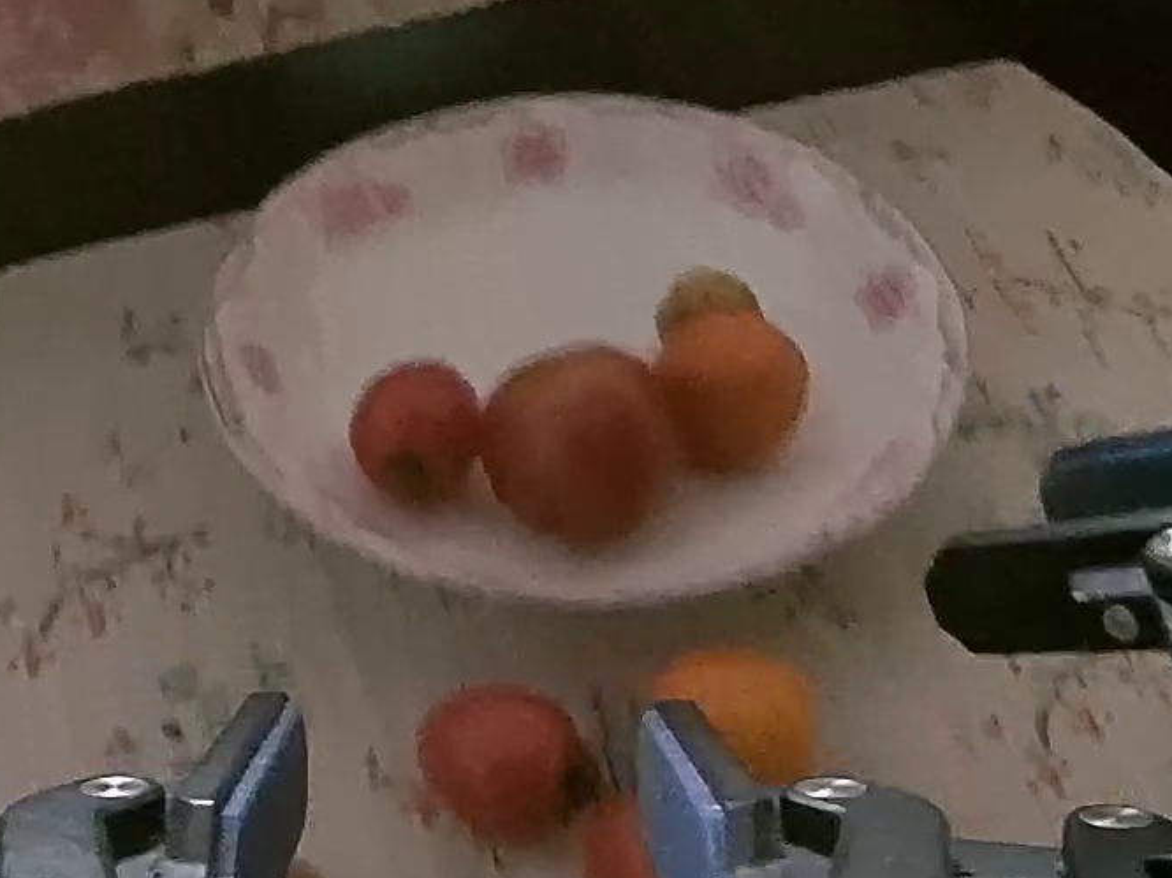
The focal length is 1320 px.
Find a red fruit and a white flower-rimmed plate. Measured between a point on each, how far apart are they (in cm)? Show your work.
Red fruit: at (419, 423), depth ≈ 28.3 cm
White flower-rimmed plate: at (498, 233), depth ≈ 36.5 cm
Offset across the image ≈ 5.6 cm
Depth offset = 36.5 − 28.3 = 8.2 cm
Total distance = √(offset across the image² + depth offset²) = √(5.6² + 8.2²) = 9.9 cm
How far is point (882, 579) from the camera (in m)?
0.29
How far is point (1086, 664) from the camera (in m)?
0.27
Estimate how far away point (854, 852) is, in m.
0.10
